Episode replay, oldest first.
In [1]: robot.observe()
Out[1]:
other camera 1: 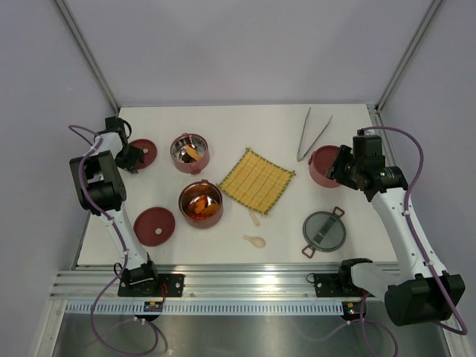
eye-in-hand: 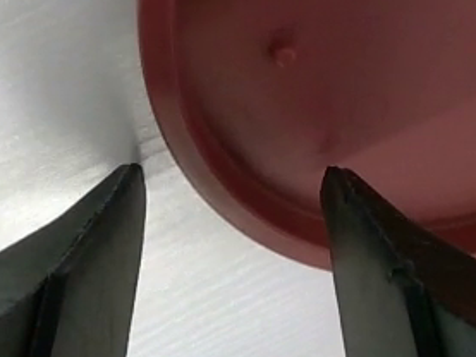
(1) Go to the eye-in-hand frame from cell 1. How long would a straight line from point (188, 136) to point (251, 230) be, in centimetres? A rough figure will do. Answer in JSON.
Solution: {"answer_cm": 3}
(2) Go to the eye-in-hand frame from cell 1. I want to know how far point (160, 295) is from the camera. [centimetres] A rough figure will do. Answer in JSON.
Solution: {"answer_cm": 18}
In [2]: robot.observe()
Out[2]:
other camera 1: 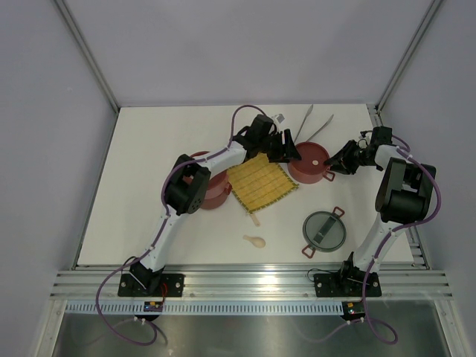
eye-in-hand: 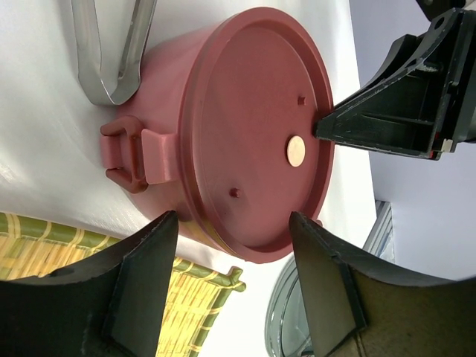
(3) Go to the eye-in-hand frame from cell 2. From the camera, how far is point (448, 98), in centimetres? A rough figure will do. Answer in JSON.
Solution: {"answer_cm": 20}
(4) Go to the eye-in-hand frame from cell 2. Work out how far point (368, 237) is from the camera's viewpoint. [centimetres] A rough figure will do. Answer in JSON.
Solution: {"answer_cm": 56}
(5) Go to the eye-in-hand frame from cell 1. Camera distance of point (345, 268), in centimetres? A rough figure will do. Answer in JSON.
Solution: {"answer_cm": 13}
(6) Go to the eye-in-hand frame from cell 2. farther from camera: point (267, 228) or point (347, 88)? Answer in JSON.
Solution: {"answer": "point (347, 88)"}
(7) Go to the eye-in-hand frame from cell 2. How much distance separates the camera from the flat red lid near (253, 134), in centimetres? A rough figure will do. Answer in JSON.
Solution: {"answer_cm": 16}
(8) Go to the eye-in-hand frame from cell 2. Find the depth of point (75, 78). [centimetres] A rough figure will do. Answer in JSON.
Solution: {"answer_cm": 15}
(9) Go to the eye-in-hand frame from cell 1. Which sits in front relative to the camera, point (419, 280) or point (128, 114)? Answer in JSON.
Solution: {"answer": "point (419, 280)"}
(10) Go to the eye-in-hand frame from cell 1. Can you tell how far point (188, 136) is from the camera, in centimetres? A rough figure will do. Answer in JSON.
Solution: {"answer_cm": 14}
